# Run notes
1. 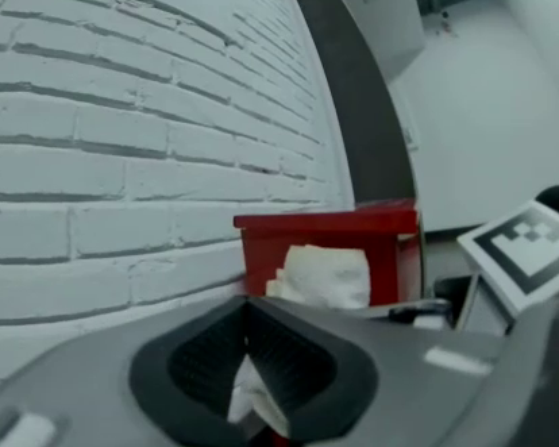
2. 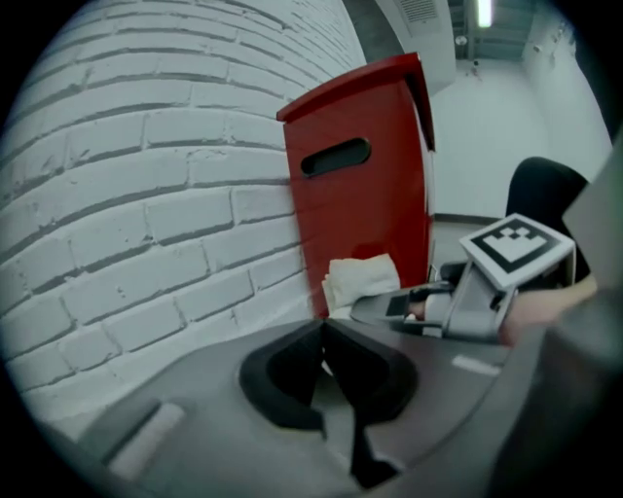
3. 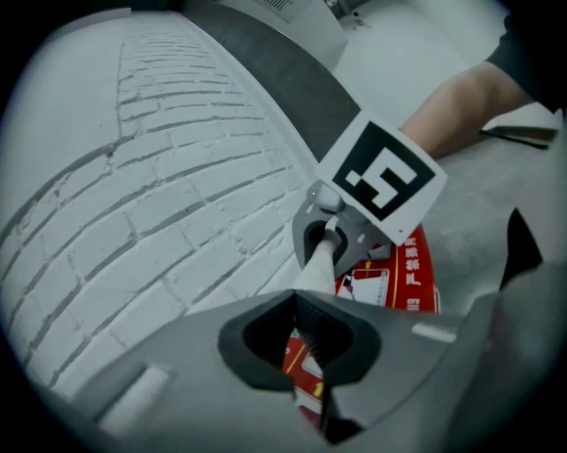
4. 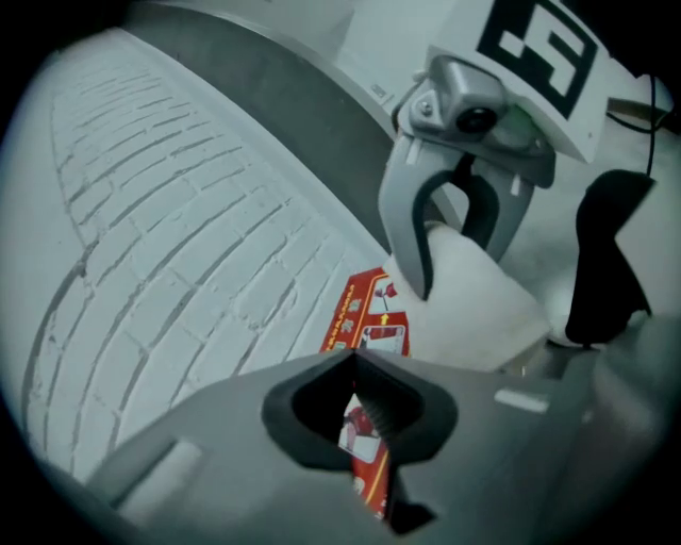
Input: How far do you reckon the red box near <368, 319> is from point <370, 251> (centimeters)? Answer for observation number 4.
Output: 28.6
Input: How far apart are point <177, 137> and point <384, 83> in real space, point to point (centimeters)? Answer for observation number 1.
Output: 67.3
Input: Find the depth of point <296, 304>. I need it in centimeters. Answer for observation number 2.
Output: 33.3
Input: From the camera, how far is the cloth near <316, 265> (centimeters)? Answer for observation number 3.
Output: 14.7
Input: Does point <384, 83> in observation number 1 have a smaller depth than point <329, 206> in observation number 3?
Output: no
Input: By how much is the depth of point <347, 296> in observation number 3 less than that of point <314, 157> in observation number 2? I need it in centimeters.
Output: 8.4
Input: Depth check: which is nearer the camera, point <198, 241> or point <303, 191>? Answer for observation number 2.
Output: point <198, 241>
